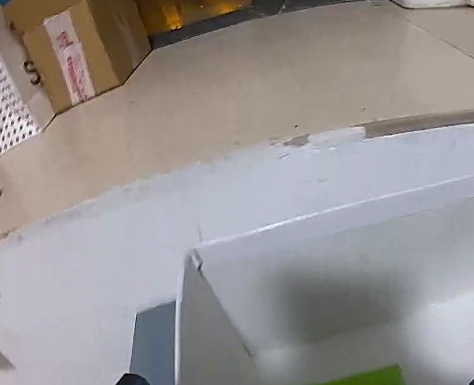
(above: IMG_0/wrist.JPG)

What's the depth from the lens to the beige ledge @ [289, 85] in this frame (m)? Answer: 0.341 m.
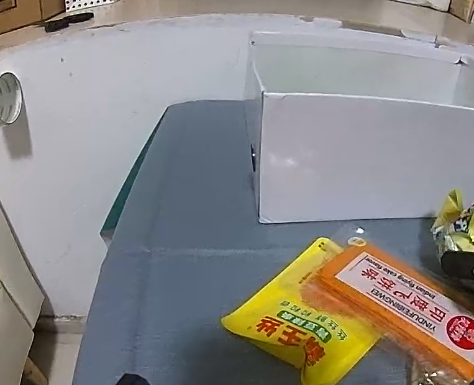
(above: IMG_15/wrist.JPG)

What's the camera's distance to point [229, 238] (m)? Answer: 0.314 m.
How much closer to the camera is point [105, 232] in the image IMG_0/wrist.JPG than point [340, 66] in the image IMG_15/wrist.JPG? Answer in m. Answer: 0.145 m.
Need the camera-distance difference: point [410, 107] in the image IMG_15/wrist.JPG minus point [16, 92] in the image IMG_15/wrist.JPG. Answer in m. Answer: -0.266 m.
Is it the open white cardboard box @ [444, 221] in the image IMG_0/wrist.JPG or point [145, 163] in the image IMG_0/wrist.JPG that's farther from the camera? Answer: Point [145, 163] in the image IMG_0/wrist.JPG.
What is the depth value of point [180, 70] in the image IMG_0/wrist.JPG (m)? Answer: 0.507 m.
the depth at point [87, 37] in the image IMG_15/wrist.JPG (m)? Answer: 0.490 m.
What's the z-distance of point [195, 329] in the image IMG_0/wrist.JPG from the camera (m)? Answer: 0.178 m.
